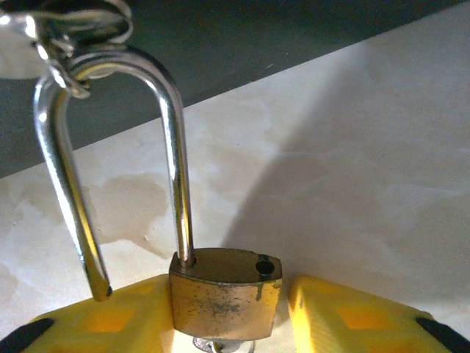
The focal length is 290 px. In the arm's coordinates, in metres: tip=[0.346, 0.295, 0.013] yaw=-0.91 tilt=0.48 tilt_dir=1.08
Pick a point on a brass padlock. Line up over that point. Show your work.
Brass padlock: at (224, 293)
Where the gripper would land: (237, 288)
Error right in the image ≈ -0.001 m
Error up in the image ≈ 0.006 m
Image right, in the arm's axes = (cos(yaw), sin(yaw)) = (cos(-0.91), sin(-0.91)) = (0.614, -0.790)
Image up, in the arm's axes = (-sin(yaw), cos(yaw)) = (0.790, 0.614)
Move = error right * image right + error up * image up = -0.001 * (0.614, -0.790) + 0.006 * (0.790, 0.614) = (0.004, 0.004) m
Target = tip + move = (0.346, 0.295) + (0.004, 0.004) = (0.350, 0.299) m
Distance to move = sqrt(0.004^2 + 0.004^2) = 0.006 m
Already lined up (within 0.02 m)? 0.006 < 0.02, so yes
